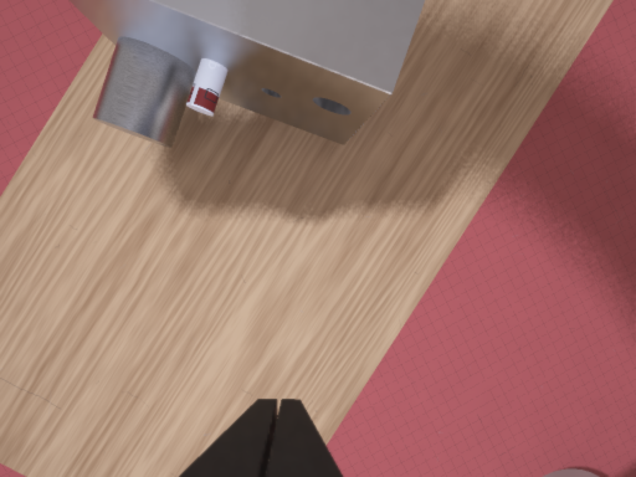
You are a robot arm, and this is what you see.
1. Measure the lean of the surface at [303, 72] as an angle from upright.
0 deg
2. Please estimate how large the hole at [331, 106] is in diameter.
0.8 inches
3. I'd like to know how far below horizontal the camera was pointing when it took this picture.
84 deg
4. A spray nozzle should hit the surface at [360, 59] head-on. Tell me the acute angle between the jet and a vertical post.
0 deg
